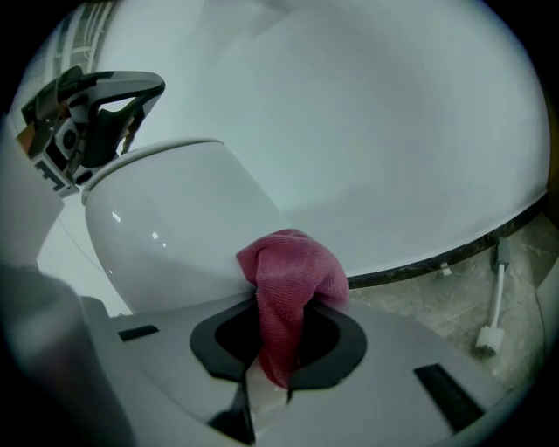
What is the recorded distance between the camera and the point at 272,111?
8.81 inches

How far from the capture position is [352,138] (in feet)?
0.691

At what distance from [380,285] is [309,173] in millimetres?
471

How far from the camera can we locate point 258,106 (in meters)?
0.224

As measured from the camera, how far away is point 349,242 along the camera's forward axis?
13.73 inches

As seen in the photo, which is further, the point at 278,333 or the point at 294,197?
the point at 294,197

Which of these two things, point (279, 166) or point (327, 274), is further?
point (279, 166)

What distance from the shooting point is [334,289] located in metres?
0.088

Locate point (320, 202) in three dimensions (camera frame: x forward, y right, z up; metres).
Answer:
(0.312, 0.095, 0.055)

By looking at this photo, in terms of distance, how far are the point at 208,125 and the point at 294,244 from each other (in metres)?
0.394

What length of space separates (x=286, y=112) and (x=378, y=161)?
20.9cm

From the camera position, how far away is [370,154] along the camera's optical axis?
21.4 centimetres

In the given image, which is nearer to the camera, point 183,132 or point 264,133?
point 264,133

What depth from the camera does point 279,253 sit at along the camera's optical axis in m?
0.092

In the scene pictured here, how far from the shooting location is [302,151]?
0.259 metres

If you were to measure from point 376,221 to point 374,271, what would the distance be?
0.658ft

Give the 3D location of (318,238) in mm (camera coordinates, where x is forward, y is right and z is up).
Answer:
(380, 108, -43)

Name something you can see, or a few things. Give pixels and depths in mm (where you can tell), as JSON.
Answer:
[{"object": "cloth", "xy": [293, 271], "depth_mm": 81}, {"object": "plug", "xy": [491, 337]}, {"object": "curved white bowl", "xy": [175, 228]}]
